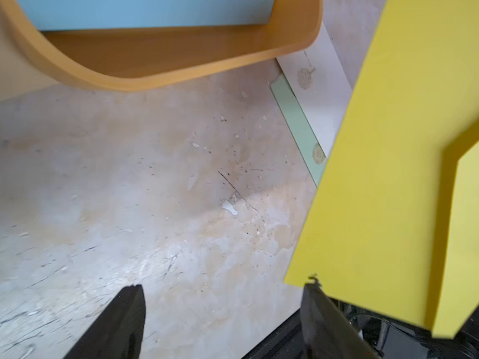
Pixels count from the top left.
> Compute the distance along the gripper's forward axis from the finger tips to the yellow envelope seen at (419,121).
2.1 inches.
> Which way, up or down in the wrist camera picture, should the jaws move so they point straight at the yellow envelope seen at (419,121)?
Up.
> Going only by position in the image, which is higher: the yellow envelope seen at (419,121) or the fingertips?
The yellow envelope seen at (419,121).
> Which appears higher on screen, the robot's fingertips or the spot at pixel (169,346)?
The robot's fingertips.
